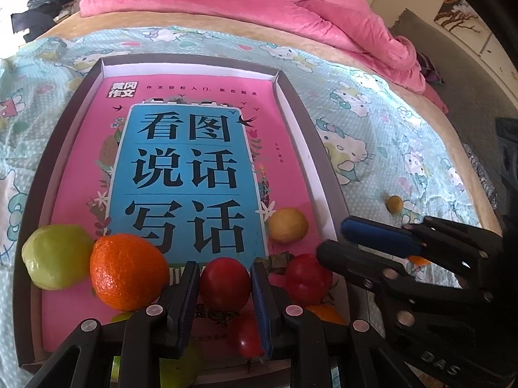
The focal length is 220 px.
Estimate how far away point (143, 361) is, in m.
0.052
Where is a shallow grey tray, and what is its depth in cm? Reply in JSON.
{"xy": [307, 117], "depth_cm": 19.5}
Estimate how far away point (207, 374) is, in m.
0.104
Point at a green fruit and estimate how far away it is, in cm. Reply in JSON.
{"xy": [54, 256], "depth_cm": 8.8}
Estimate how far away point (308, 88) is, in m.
0.298
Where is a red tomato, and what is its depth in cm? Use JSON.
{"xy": [224, 283], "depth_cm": 10.8}
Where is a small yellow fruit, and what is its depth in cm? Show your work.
Pixel: (288, 225)
Edge pixels: (283, 207), (292, 242)
Apparent size = √((292 − 283)² + (242 − 207)²) = 36 px
Physical size ≈ 2.5 cm
Depth = focal length × physical size / apparent size = 220 × 2.5 / 36 = 15.3 cm
